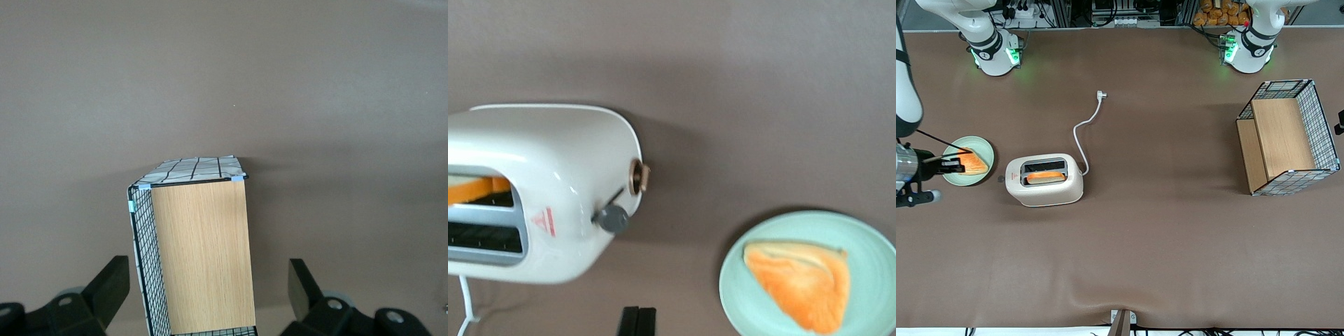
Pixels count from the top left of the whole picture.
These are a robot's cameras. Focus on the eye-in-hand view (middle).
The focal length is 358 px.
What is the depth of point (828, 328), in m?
0.41
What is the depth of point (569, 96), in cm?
40.0
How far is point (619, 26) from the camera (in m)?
0.36
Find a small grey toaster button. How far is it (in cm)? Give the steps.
Pixel: (612, 218)
Edge pixels: (601, 210), (626, 227)
Size in pixels = √((626 − 601)² + (227 − 210)²) = 30 px
Actual size ≈ 2.3 cm
Distance = focal length × actual size / size in pixels = 358 × 2.3 / 30 = 27.4 cm
